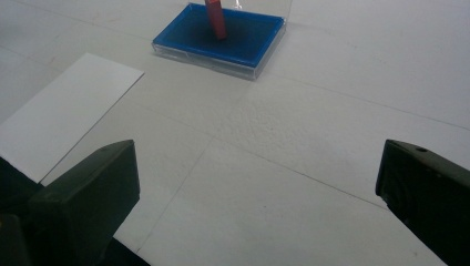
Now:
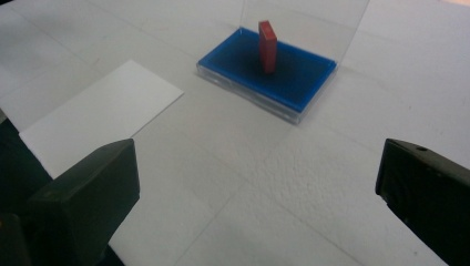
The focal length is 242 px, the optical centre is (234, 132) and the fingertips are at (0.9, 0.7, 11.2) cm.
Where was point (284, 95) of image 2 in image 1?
[239, 56]
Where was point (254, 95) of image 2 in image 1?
[211, 61]
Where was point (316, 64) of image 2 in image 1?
[265, 23]
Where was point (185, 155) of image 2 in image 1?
[153, 127]
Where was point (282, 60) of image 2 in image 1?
[233, 25]
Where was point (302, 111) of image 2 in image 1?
[256, 66]
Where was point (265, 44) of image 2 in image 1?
[213, 14]
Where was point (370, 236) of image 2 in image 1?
[333, 160]
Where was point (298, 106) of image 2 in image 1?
[253, 62]
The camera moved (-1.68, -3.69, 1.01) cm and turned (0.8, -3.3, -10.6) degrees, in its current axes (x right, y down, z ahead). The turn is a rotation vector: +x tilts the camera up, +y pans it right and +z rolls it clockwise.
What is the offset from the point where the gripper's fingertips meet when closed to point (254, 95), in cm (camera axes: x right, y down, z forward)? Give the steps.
In image 1: (211, 61)
Lens distortion: small
Without the rotation = (211, 61) rotated by (-0.8, 3.3, 10.6) degrees = (238, 63)
Parallax in y = 63 − 95 = -32 px
Pixels from centre = 63 − 132 = -69 px
Depth = (focal length × move down − pixels from centre × move ahead) ÷ parallax = (242 × (-3.69) − (-69) × 1.01) ÷ (-32) = (-892.98 − (-69.69)) ÷ (-32) = -823.29 ÷ (-32) = 25.7 cm
Right of the camera = (x − centre x) × depth ÷ focal length = (254 − 234) × 25.7 ÷ 242 = 2.1 cm
Down from the camera = (y − centre y) × depth ÷ focal length = (95 − 132) × 25.7 ÷ 242 = -3.9 cm
From the fingertips = (right, down, depth) − fingertips = (2.1, -3.9, 25.7) − (0.9, 0.7, 11.2) = (1.2, -4.6, 14.5) cm
Would closing now pinch that exact spot? no
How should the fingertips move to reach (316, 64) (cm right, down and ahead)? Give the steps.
In image 1: (265, 23)
Lens distortion: small
Without the rotation = (265, 23) rotated by (-0.8, 3.3, 10.6) degrees = (298, 35)
Parallax in y = 35 − 64 = -29 px
Pixels from centre = 35 − 132 = -97 px
Depth = (focal length × move down − pixels from centre × move ahead) ÷ parallax = (242 × (-3.69) − (-97) × 1.01) ÷ (-29) = (-892.98 − (-97.97)) ÷ (-29) = -795.01 ÷ (-29) = 27.4 cm
Right of the camera = (x − centre x) × depth ÷ focal length = (316 − 234) × 27.4 ÷ 242 = 9.3 cm
Down from the camera = (y − centre y) × depth ÷ focal length = (64 − 132) × 27.4 ÷ 242 = -7.7 cm
From the fingertips = (right, down, depth) − fingertips = (9.3, -7.7, 27.4) − (0.9, 0.7, 11.2) = (8.4, -8.4, 16.2) cm
Would closing now pinch that exact spot? no
